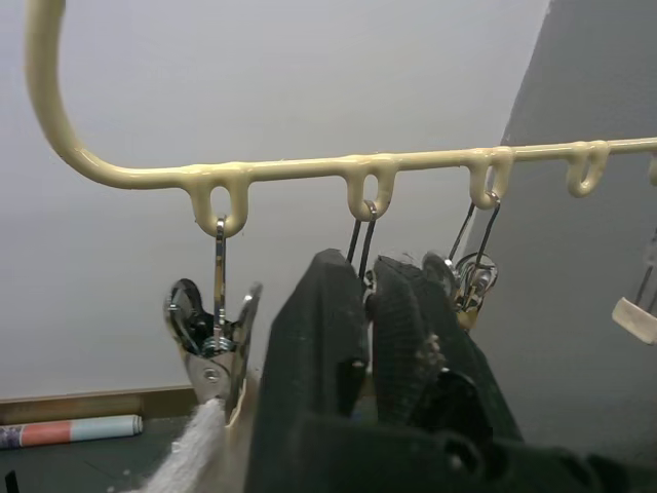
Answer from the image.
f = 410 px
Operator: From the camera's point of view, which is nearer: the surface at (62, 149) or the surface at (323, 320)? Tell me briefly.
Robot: Going with the surface at (323, 320).
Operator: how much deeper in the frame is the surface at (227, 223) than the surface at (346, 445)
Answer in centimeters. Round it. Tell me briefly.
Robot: My estimate is 8 centimeters.
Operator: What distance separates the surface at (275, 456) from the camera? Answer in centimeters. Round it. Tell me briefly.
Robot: It's about 6 centimeters away.
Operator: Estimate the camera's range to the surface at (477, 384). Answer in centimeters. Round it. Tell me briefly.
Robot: It's about 7 centimeters away.
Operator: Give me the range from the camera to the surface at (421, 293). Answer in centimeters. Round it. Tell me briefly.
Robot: The surface at (421, 293) sits about 8 centimeters away.
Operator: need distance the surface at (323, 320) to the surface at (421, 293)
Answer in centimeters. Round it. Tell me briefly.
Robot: I'd say 2 centimeters.
